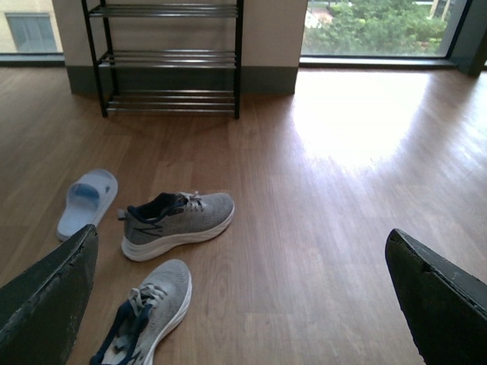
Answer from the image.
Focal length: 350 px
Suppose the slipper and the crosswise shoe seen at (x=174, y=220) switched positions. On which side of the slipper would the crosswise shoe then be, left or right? Left.
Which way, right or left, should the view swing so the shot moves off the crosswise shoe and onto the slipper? Left.
